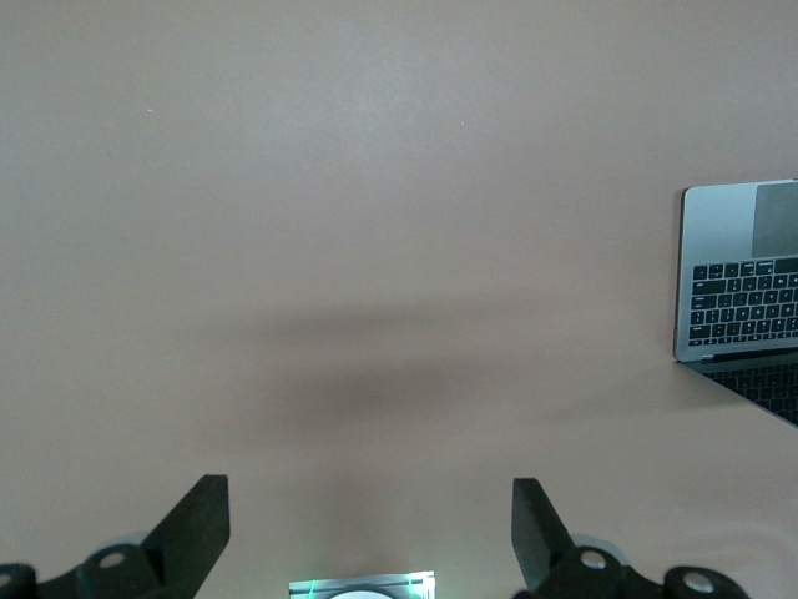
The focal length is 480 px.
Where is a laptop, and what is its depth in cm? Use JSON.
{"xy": [736, 336], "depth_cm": 58.8}
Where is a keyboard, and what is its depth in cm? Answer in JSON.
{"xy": [743, 302], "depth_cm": 57.9}
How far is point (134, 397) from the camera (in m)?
0.57
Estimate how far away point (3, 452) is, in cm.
57.3
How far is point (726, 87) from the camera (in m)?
0.53
